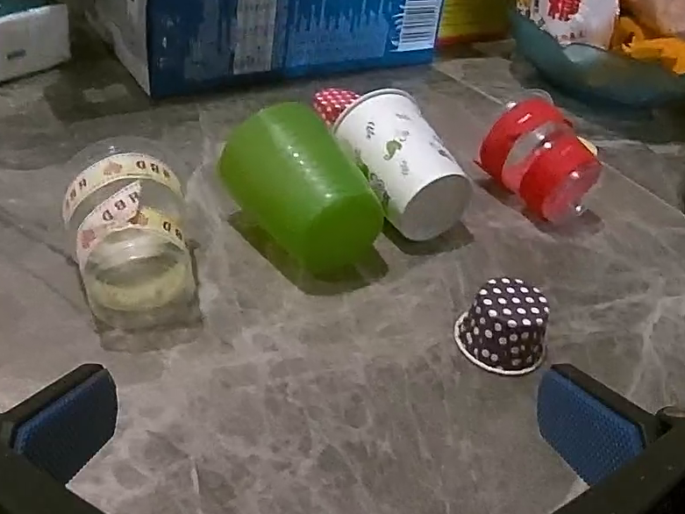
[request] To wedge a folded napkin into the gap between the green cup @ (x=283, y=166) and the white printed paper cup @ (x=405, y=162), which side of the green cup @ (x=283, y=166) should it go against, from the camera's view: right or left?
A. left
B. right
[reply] B
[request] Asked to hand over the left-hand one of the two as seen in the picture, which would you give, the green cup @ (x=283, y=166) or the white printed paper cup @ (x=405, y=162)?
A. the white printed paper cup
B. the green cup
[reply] B
